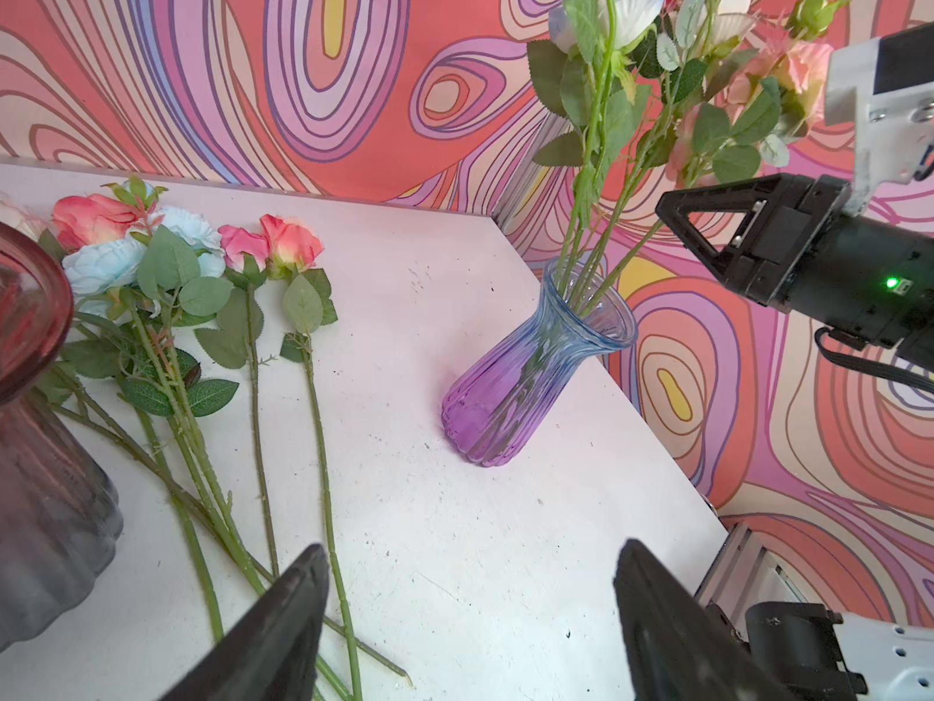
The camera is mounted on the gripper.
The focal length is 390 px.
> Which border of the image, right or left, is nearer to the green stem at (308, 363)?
left
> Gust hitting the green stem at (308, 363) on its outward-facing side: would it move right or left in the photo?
right
